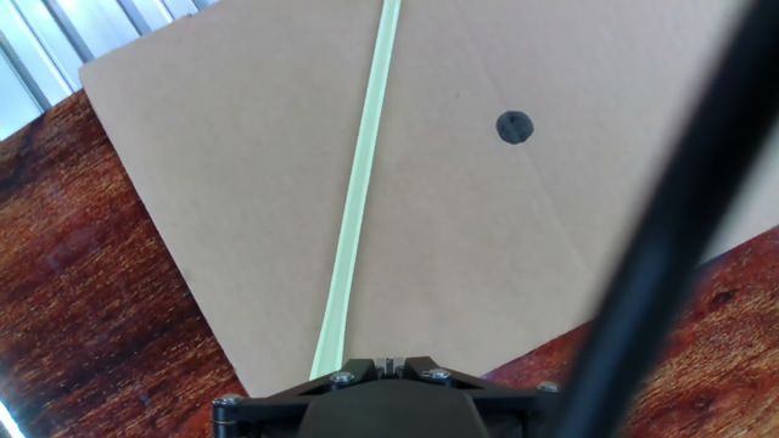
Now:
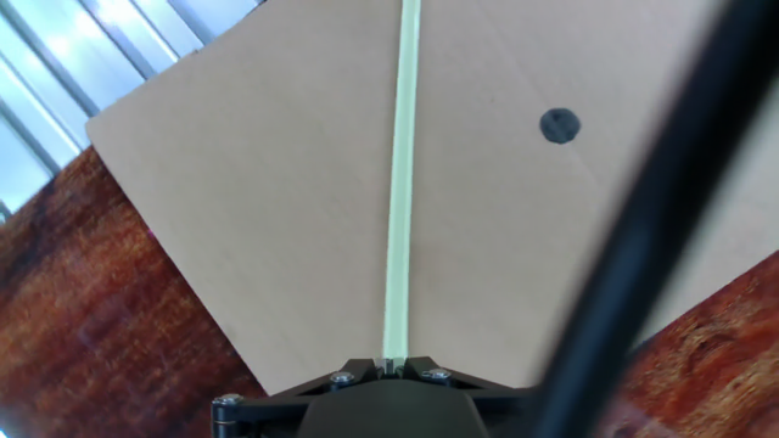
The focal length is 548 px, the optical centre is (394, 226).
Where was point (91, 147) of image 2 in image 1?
[82, 91]
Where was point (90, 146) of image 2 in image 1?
[81, 90]
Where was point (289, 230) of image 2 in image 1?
[253, 190]
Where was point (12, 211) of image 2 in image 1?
[2, 139]
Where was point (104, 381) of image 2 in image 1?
[65, 304]
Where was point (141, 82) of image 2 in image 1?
[136, 37]
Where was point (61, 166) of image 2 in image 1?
[52, 104]
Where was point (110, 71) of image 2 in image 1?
[108, 22]
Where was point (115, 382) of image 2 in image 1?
[75, 306]
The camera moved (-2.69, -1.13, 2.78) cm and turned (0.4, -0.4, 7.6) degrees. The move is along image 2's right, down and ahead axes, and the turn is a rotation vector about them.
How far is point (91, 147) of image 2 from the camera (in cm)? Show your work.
Match in image 1: (82, 91)
Lens distortion: small
With the camera's turn undone = (82, 91) rotated by (-0.4, 0.4, -7.6) degrees = (73, 138)
Parallax in x = 73 - 91 = -18 px
Pixels from centre = 73 - 394 = -321 px
Depth = (focal length · move right - pixels from centre · move ahead) / parallax = (548 · (-2.69) - (-321) · 2.78) / (-18) = (-1474.12 - (-892.38)) / (-18) = -581.74 / (-18) = 32.3 cm
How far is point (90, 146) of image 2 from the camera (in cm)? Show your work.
Match in image 1: (81, 90)
Lens distortion: small
With the camera's turn undone = (81, 90) rotated by (-0.4, 0.4, -7.6) degrees = (72, 137)
Parallax in x = 72 - 90 = -18 px
Pixels from centre = 72 - 394 = -322 px
Depth = (focal length · move right - pixels from centre · move ahead) / parallax = (548 · (-2.69) - (-322) · 2.78) / (-18) = (-1474.12 - (-895.16)) / (-18) = -578.96 / (-18) = 32.2 cm
